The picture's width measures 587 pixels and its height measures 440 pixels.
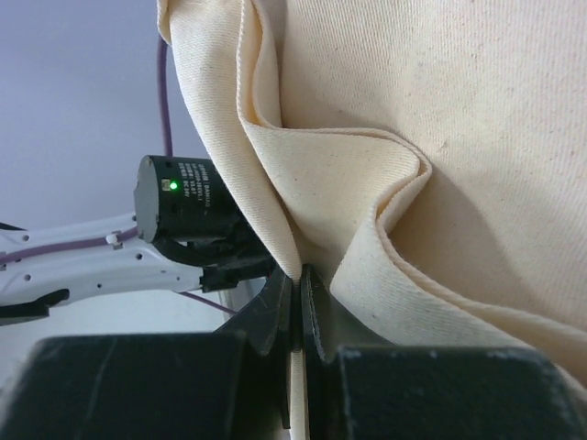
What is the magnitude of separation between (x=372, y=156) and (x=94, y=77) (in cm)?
66.0

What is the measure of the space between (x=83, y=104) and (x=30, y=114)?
8.4cm

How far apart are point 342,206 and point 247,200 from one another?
34 millimetres

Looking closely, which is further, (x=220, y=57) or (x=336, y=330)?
(x=220, y=57)

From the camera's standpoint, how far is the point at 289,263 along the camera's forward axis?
0.124 metres

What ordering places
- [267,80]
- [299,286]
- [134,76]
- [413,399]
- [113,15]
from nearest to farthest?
[413,399] < [299,286] < [267,80] < [113,15] < [134,76]

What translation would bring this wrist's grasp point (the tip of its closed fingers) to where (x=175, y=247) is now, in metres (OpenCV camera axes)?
(-0.081, -0.004, 0.086)

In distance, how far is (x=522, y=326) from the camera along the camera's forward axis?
8.3cm

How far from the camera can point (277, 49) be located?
145 millimetres

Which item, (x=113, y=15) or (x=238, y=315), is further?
(x=113, y=15)

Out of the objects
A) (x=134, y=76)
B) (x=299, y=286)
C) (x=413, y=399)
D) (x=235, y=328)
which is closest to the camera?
(x=413, y=399)

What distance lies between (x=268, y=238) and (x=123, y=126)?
2.233 feet

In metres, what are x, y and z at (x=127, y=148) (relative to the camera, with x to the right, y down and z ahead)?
(-0.347, -0.156, 0.720)

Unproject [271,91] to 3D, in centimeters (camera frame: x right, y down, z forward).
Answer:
(-1.2, -5.3, 14.1)

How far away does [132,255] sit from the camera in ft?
1.057

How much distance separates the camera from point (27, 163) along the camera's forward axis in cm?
67.3

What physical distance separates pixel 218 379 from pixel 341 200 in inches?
3.99

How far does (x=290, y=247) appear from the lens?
12.6 centimetres

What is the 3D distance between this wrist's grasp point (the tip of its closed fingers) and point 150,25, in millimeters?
606

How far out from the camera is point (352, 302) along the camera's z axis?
0.100 m

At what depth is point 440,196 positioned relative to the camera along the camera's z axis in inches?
4.73

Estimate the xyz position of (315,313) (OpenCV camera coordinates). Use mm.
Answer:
(3, 22, 89)

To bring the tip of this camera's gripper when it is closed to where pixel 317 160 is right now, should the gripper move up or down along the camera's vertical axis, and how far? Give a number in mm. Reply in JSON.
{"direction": "up", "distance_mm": 40}

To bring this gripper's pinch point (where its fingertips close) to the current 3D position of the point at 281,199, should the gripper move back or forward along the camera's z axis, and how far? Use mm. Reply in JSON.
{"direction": "back", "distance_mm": 19}

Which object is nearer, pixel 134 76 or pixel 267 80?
pixel 267 80

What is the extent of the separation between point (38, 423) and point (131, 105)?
742 mm

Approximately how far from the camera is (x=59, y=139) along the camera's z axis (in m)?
0.662
